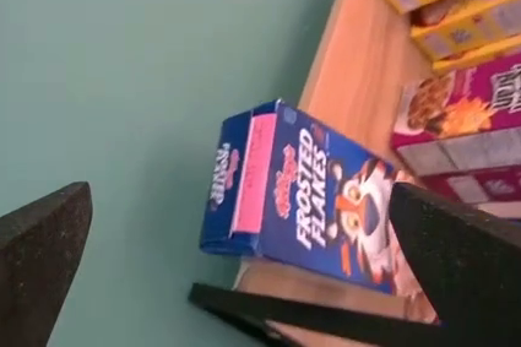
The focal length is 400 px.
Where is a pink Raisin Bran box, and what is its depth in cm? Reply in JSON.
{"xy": [493, 137], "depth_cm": 26.4}
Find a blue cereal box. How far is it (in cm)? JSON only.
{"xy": [297, 205], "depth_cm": 17.6}
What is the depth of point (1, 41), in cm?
20.0
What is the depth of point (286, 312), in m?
0.176
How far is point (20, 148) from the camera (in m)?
0.196
